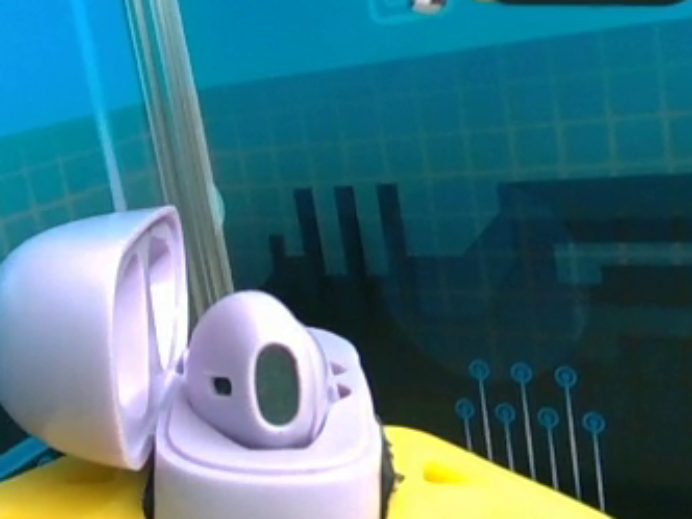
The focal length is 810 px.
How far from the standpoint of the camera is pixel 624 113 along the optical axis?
609 mm

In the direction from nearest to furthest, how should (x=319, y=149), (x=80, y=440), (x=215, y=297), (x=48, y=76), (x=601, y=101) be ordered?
(x=80, y=440) → (x=601, y=101) → (x=48, y=76) → (x=319, y=149) → (x=215, y=297)

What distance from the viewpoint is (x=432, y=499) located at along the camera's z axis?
0.079m

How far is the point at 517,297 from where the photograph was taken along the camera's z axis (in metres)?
0.695

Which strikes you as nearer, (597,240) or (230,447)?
(230,447)

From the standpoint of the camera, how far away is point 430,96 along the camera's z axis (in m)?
0.671

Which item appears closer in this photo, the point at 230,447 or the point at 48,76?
the point at 230,447

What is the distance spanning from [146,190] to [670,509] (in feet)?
1.729

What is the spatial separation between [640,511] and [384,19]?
0.453 metres

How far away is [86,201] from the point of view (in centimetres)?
70.7

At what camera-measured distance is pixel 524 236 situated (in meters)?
0.675

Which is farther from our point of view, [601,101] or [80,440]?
[601,101]

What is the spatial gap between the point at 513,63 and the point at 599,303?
19.9 centimetres

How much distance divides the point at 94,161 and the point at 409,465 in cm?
68.3

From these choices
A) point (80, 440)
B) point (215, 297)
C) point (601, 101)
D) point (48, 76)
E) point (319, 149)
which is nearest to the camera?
point (80, 440)

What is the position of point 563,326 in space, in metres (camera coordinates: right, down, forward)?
(0.174, 0.052, 0.685)

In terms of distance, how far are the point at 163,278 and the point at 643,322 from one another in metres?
0.624

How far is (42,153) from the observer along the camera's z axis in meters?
0.664

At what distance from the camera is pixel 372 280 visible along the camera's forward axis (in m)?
0.754

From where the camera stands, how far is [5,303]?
67mm

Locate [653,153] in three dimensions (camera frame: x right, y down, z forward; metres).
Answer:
(0.222, -0.078, 0.610)

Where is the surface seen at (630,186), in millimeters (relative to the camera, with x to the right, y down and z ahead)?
(209, -55, 624)

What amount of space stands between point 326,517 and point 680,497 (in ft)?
2.266
